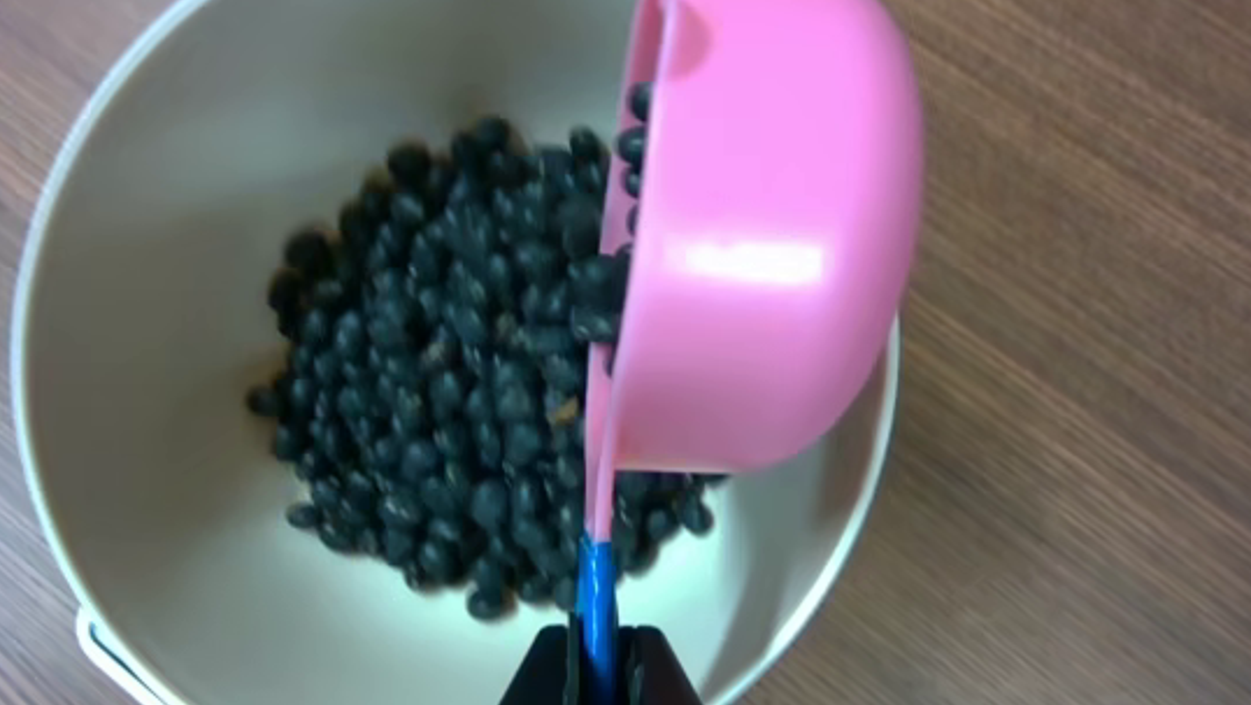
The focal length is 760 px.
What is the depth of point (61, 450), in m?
0.150
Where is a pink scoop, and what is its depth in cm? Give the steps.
Pixel: (780, 205)
Endpoints: (635, 244), (905, 276)
Span in the image = √((905 − 635)² + (276 − 244)²) = 272 px
Physical span ≈ 2.9 cm
Depth = focal length × physical span / span in the image = 760 × 2.9 / 272 = 8.1 cm
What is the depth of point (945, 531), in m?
0.224
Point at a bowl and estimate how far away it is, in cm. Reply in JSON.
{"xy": [303, 63], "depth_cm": 16.9}
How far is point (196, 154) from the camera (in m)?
0.169
